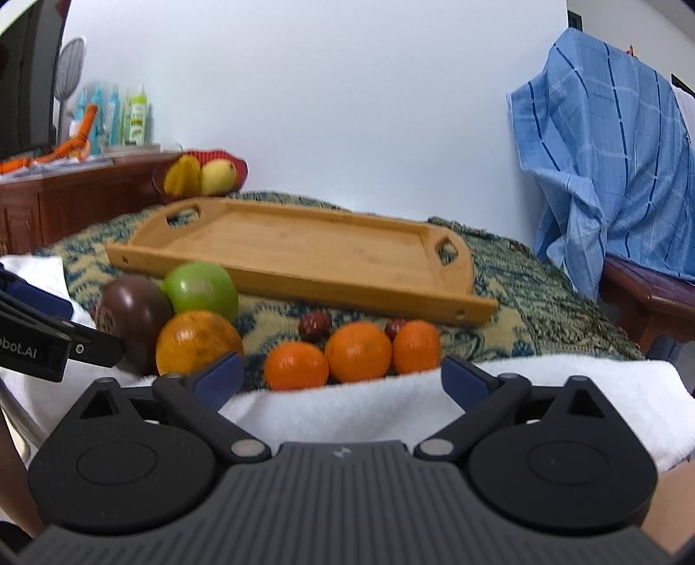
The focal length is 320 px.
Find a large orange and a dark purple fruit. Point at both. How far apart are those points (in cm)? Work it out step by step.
Large orange: pixel (358, 352), depth ≈ 18.5 cm
Dark purple fruit: pixel (134, 310), depth ≈ 16.6 cm
Offset across the image ≈ 13.8 cm
Depth offset = 18.5 - 16.6 = 1.9 cm
Total distance = √(offset across the image² + depth offset²) = √(13.8² + 1.9²) = 13.9 cm
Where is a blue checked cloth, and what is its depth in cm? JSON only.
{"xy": [602, 134], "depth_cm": 54.5}
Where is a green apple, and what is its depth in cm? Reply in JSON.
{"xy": [199, 285], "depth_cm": 20.2}
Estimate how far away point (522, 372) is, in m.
0.187
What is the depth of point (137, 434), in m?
0.053
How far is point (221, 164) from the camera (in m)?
0.601
